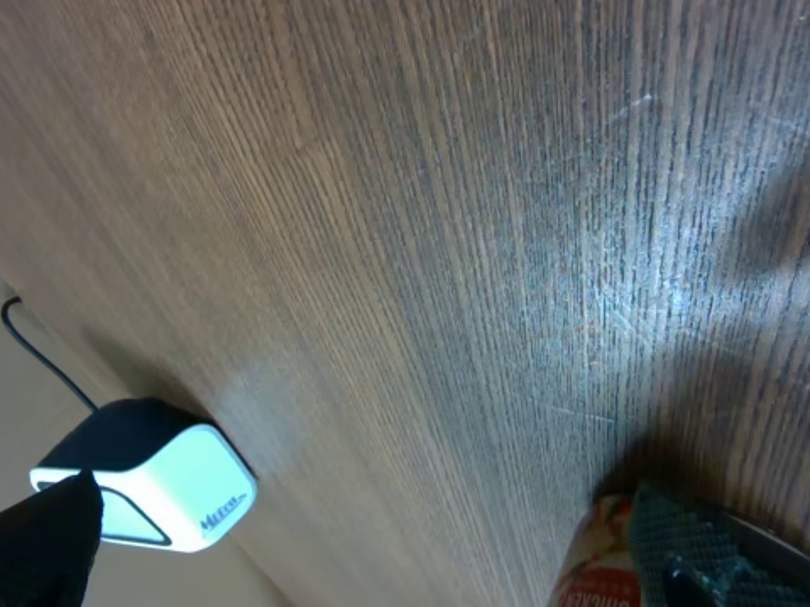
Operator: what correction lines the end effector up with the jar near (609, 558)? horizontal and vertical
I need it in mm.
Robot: About 63 mm to the right and 47 mm down.
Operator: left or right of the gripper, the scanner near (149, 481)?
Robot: Left for the scanner near (149, 481).
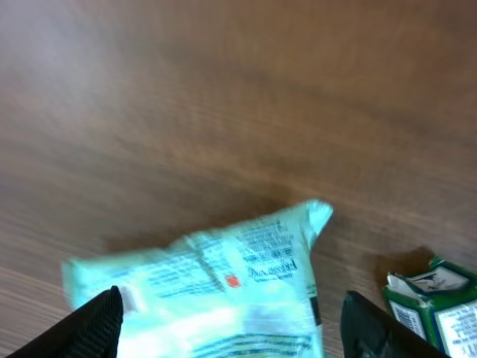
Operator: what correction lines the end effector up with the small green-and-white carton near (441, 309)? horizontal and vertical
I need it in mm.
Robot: About 83 mm to the right and 27 mm down.
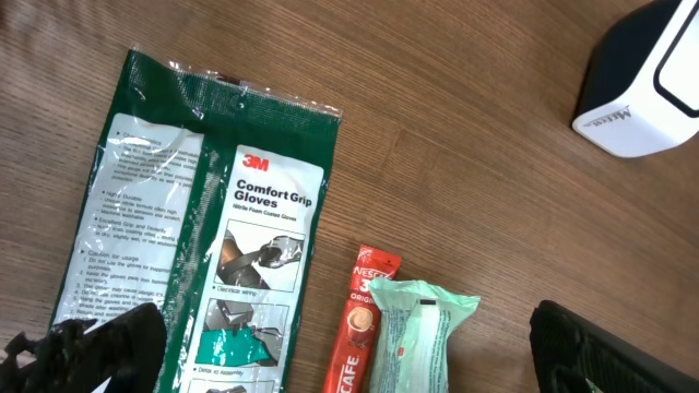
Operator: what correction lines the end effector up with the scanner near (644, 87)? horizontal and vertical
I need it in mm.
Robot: About 236 mm to the right and 28 mm up.
